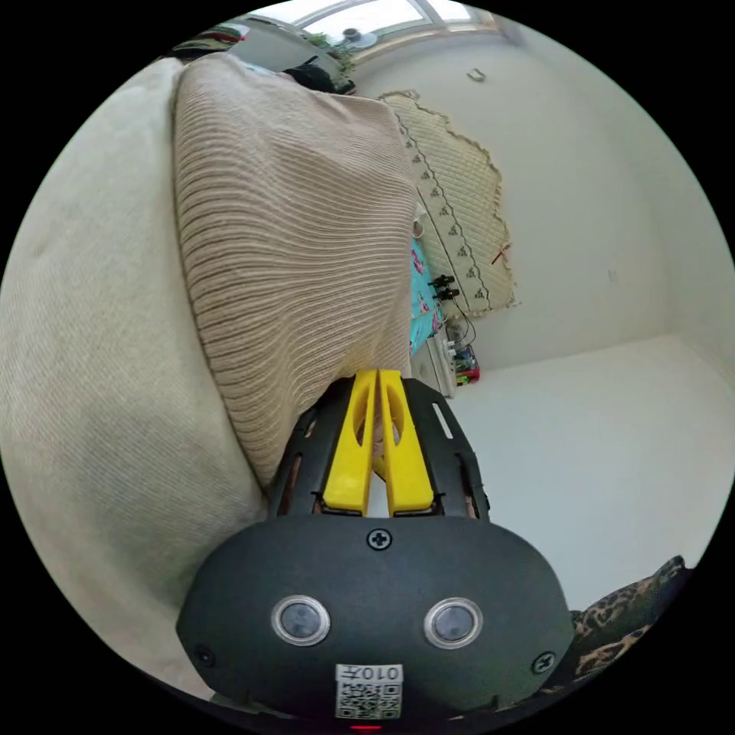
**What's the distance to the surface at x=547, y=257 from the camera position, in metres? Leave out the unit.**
1.299

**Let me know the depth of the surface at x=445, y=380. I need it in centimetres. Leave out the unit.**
184.5

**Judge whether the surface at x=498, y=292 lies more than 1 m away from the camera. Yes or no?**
Yes.

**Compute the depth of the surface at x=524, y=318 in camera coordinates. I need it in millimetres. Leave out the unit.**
1639

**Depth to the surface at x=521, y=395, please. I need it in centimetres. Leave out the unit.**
145.3

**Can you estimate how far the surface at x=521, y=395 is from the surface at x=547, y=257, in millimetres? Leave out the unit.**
1218

